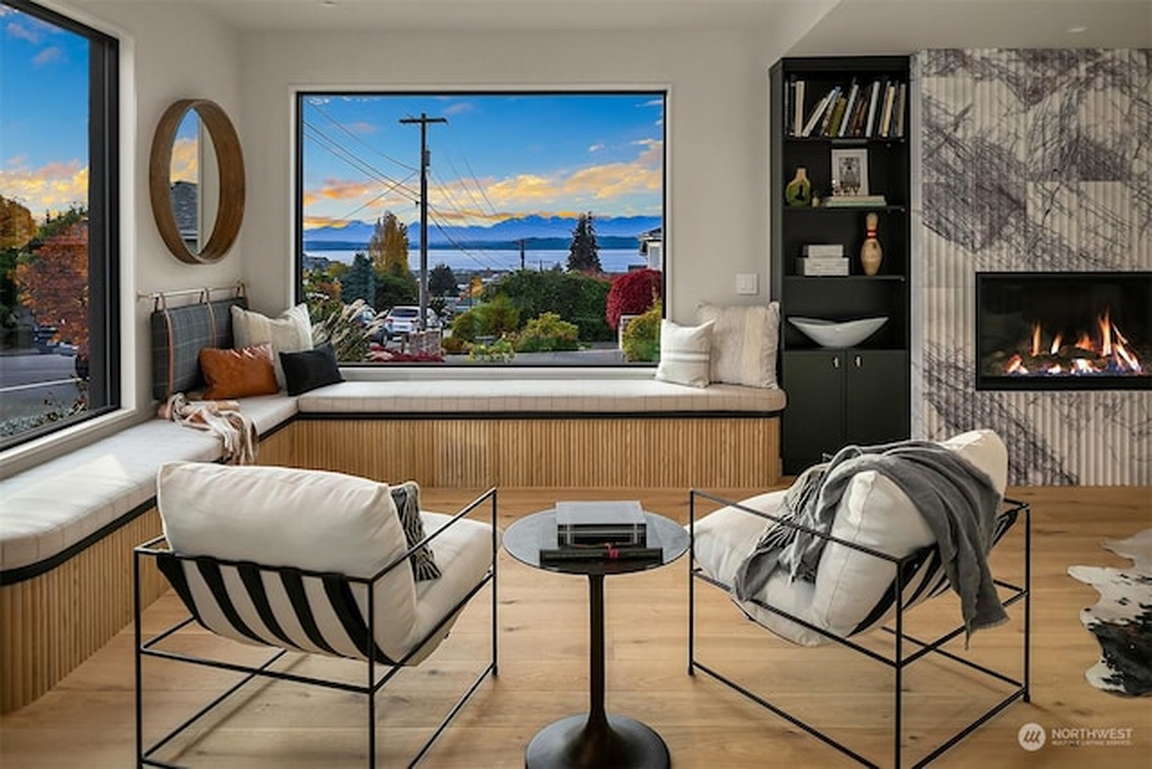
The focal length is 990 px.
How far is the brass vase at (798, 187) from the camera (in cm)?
567.2
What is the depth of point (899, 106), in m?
5.559
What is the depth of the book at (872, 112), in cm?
557.0
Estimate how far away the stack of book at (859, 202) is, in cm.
563.7
